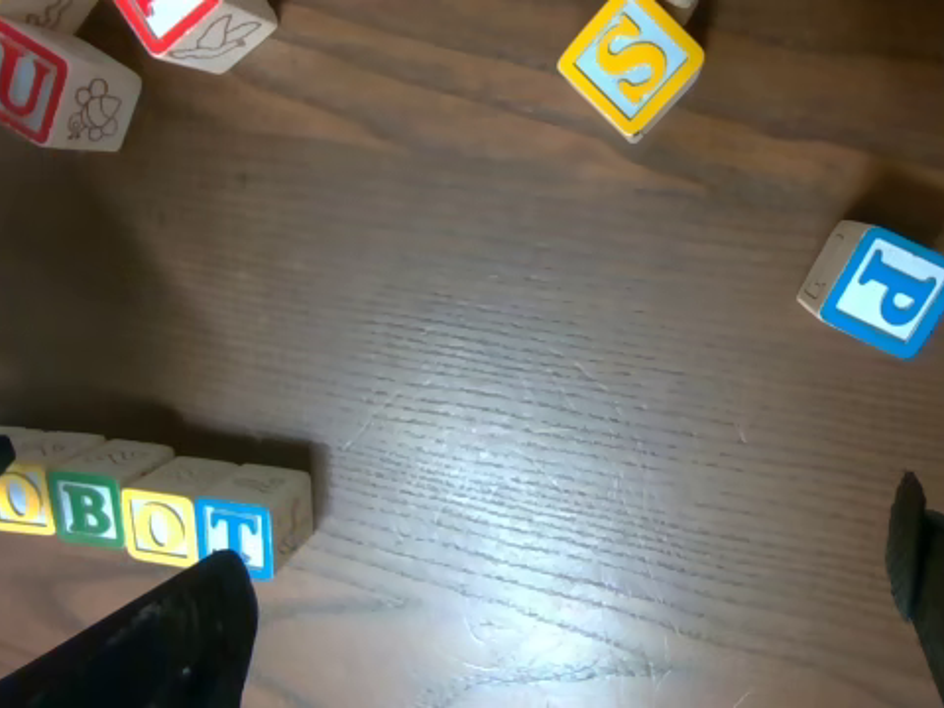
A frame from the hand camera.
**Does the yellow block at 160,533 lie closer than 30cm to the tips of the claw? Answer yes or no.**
yes

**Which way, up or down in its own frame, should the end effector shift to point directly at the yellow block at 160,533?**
down

